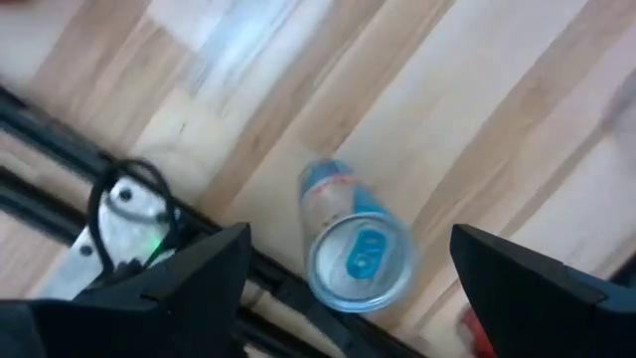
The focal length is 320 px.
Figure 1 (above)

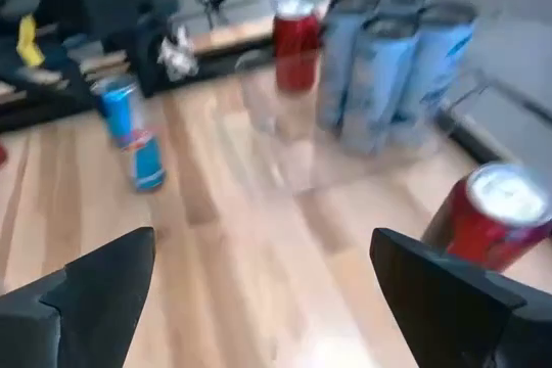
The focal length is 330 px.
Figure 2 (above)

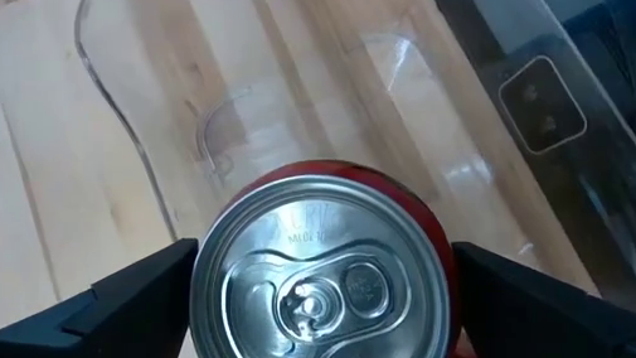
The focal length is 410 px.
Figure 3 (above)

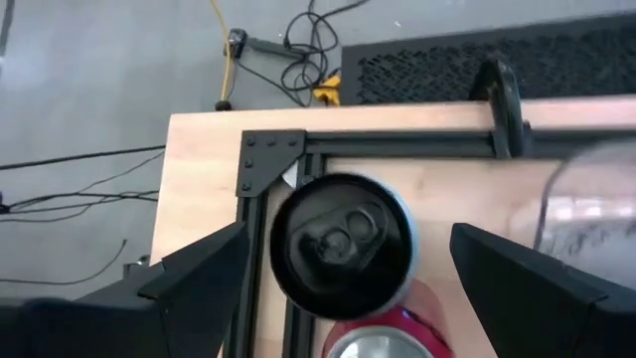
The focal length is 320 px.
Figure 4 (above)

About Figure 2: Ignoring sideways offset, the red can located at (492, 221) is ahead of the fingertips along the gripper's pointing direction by 0.11 metres.
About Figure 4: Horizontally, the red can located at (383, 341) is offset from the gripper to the right.
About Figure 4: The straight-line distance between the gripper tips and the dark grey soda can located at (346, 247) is 0.01 metres.
